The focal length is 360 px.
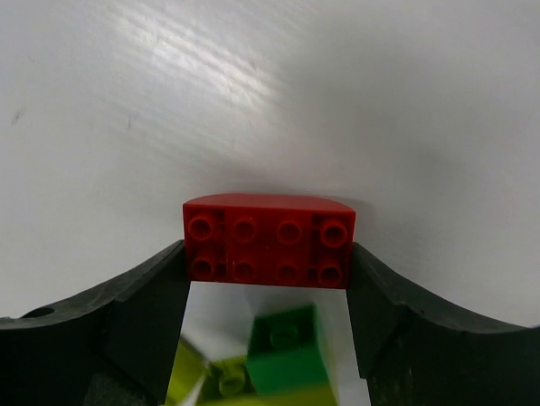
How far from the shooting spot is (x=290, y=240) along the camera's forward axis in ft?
0.414

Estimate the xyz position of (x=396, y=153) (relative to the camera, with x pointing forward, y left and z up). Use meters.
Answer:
(0.147, -0.053, 0.021)

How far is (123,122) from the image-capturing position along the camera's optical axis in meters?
0.152

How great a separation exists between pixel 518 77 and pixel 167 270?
0.150 metres

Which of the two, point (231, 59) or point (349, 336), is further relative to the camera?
point (349, 336)

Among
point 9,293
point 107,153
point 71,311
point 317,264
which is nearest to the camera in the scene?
point 71,311

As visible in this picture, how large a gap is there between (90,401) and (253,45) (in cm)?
12.6

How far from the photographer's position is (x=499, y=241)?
154 mm

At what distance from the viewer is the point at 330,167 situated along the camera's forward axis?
0.495 ft

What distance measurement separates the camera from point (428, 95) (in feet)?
0.458

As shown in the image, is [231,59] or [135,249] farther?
[135,249]

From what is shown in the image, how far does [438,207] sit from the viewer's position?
15.2 centimetres

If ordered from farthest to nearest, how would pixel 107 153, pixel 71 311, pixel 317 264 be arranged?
1. pixel 107 153
2. pixel 317 264
3. pixel 71 311

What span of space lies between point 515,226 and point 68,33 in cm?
20.5

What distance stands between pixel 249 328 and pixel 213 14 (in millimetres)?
142

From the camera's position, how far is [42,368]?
2.29 inches

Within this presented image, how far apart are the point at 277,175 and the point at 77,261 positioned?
0.348 ft

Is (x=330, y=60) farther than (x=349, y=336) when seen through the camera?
No

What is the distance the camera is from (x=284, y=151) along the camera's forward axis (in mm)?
150

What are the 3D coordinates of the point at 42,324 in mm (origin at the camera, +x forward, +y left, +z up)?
(62, 39, -21)

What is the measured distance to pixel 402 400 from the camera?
0.074 metres

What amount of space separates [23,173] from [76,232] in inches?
1.35

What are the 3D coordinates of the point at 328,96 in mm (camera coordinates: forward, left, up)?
(143, -24, 43)
